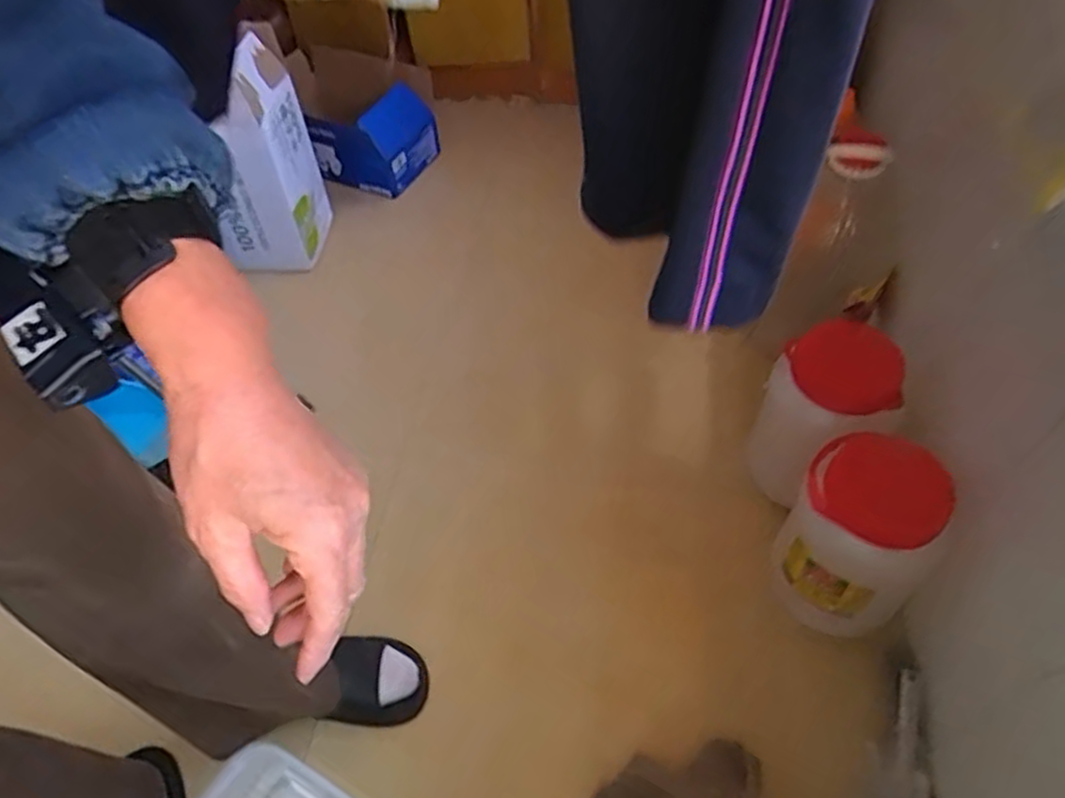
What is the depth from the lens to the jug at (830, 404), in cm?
105.7
